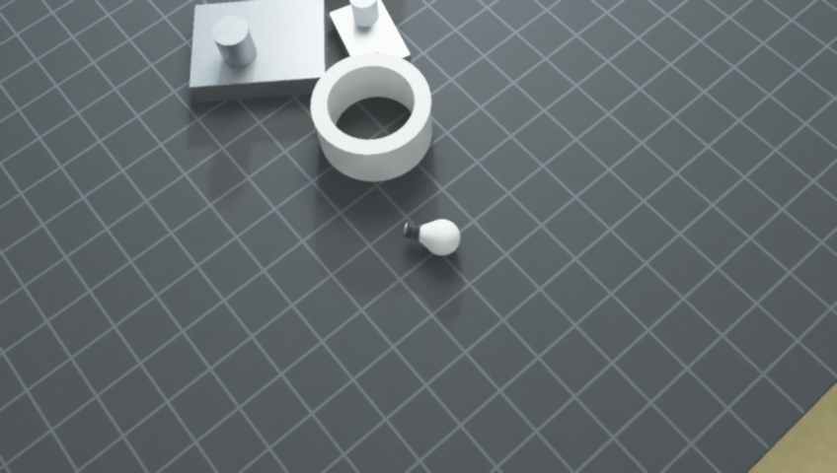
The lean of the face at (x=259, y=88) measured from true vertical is 0 deg.
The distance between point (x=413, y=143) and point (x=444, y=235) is 85 millimeters.
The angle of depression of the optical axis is 66 deg.
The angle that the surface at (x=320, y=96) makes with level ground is 0 deg.
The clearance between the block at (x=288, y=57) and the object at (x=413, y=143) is 12 millimeters.
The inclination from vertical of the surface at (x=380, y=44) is 90 deg.
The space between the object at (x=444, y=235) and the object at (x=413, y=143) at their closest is 53 millimeters.
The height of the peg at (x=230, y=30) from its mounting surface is 35 millimeters.
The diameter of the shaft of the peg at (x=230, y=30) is 32 millimeters.
